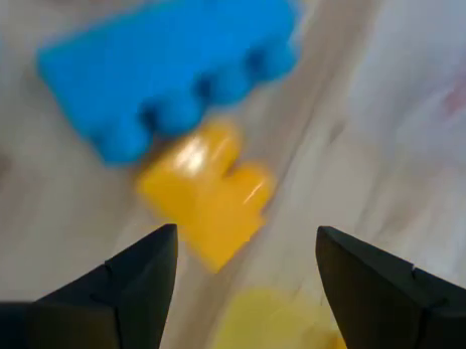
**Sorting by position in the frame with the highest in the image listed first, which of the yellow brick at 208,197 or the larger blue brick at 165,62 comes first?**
The larger blue brick.

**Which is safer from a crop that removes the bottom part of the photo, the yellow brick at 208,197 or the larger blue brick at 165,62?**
The larger blue brick.

